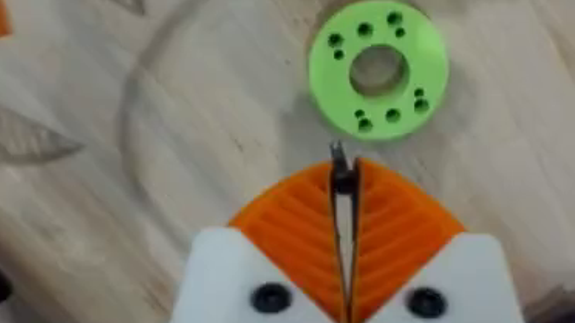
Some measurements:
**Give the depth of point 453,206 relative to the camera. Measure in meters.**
0.400m

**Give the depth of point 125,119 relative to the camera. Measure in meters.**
0.383m

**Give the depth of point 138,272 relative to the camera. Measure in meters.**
0.423m

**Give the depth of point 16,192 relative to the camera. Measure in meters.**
0.403m

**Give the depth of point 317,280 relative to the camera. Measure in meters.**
0.155m

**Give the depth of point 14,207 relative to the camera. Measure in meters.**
0.407m

